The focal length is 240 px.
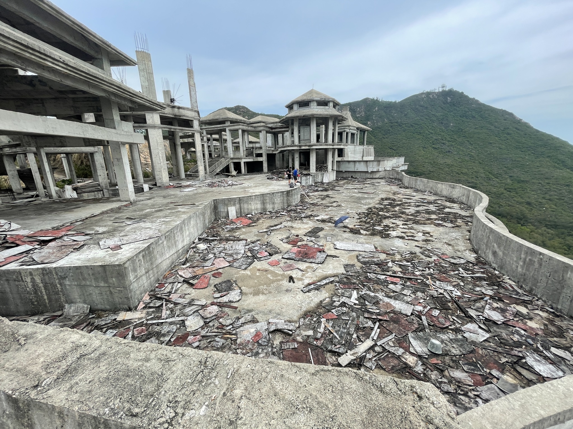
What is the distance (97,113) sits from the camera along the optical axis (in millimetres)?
12023

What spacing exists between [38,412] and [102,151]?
24.2 metres

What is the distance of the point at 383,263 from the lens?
7949 mm

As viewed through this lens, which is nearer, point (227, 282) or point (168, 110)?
point (227, 282)

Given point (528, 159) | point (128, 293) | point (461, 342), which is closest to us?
point (461, 342)

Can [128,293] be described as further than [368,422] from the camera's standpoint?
Yes

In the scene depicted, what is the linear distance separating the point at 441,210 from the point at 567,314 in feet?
34.5

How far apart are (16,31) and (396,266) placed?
12.6 metres

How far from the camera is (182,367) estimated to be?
262 centimetres

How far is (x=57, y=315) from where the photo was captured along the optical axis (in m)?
5.55

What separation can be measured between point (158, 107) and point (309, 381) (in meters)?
14.6

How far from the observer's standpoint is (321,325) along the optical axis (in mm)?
5195

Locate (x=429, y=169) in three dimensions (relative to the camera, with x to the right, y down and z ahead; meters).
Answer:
(29.37, -9.18, 48.78)

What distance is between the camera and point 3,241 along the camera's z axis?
6.43m

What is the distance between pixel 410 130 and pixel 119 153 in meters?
79.9

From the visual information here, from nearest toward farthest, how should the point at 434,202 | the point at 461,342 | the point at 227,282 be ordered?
1. the point at 461,342
2. the point at 227,282
3. the point at 434,202

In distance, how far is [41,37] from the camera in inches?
391

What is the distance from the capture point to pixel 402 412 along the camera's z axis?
213 centimetres

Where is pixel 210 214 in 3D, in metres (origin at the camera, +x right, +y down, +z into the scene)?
(-3.89, 0.02, 12.10)

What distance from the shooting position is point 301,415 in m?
2.10

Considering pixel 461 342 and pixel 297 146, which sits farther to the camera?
pixel 297 146

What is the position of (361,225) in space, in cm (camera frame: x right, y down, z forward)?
(377, 56, 1200)

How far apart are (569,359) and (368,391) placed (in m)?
4.74
